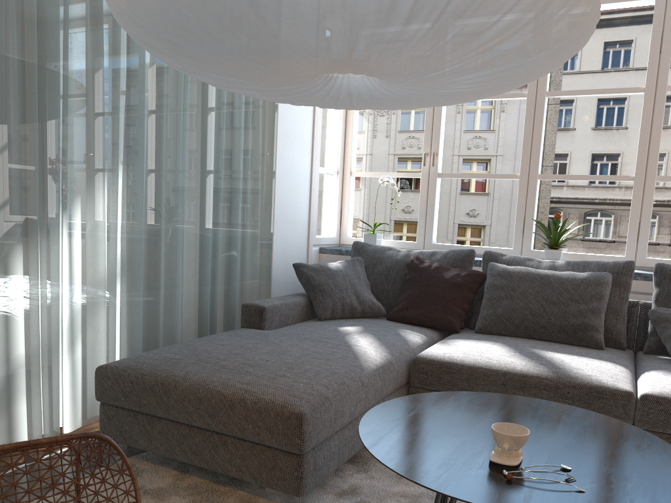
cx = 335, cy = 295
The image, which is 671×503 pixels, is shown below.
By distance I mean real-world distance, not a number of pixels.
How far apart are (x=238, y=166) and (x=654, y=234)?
5586 cm

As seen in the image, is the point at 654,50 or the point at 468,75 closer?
the point at 468,75

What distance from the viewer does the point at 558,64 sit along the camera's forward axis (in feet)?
5.81

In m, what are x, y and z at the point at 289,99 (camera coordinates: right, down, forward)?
(-0.17, -0.71, 2.10)

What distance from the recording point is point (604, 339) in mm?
3061

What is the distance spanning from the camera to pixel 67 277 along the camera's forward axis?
2.37 meters

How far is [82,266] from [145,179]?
53 cm

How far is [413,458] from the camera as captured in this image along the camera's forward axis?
1386 mm

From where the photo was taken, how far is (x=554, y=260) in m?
3.64

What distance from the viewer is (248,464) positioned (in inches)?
78.9

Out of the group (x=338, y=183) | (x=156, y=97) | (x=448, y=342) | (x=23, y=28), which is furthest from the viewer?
(x=338, y=183)

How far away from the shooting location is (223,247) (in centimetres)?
325

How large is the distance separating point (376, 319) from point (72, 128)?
6.28ft

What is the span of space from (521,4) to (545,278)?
204 cm

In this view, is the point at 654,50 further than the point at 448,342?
Yes

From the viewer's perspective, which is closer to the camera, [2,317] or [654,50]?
[2,317]

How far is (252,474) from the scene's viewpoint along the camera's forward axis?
2.00 metres

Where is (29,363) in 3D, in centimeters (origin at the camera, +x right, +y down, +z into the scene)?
(-119, 26, 225)

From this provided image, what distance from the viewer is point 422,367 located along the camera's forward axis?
2.71 meters

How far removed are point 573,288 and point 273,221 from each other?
1.82m

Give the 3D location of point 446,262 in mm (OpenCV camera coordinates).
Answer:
(676, -195, 3525)

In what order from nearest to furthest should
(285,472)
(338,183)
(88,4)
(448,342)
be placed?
(285,472) → (88,4) → (448,342) → (338,183)

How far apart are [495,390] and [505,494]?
1382mm
